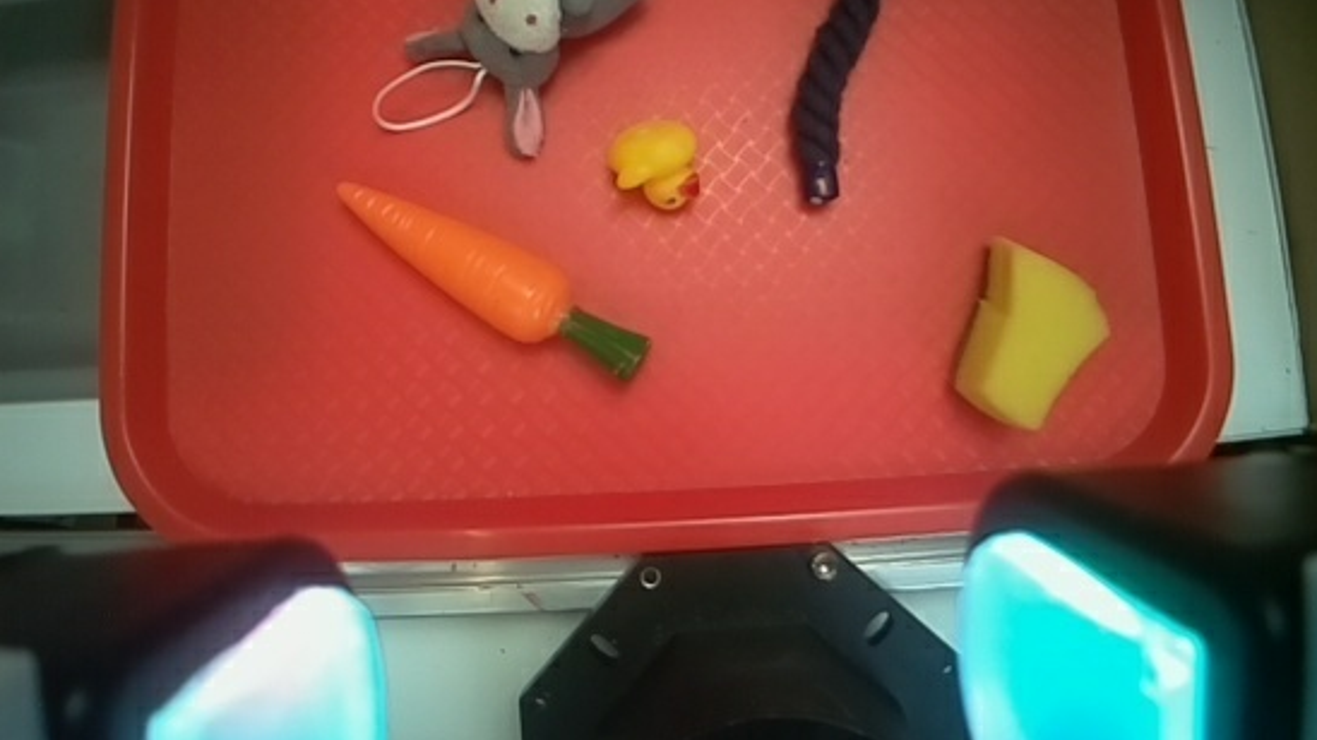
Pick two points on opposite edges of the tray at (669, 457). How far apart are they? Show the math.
Real span ≈ 39.1 cm
Edge pixels: (110, 180), (1197, 123)
Span in pixels = √((1197 − 110)² + (180 − 123)²) = 1088 px
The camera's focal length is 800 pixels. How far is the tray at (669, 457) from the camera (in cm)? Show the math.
Depth = focal length × real span ÷ span in pixels = 800 × 39.1 ÷ 1088 = 28.8 cm
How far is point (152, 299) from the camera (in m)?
0.279
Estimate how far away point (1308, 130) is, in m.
0.270
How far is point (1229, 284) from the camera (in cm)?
28.4
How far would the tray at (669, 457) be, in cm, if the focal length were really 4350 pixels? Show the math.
Depth = focal length × real span ÷ span in pixels = 4350 × 39.1 ÷ 1088 = 156.3 cm
